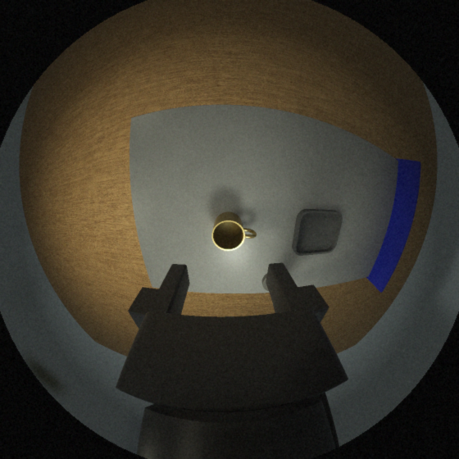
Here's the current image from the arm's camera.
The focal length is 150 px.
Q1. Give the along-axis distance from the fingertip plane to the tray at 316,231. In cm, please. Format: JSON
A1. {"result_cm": 31.4}

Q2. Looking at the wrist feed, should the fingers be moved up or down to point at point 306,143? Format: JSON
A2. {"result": "up"}

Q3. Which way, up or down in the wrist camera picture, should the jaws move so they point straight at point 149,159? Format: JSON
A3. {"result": "up"}

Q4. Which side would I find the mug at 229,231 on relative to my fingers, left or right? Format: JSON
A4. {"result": "right"}

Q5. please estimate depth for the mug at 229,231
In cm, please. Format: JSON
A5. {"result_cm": 44.5}

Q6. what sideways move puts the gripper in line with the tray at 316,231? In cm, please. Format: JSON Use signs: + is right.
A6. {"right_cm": 30.3}

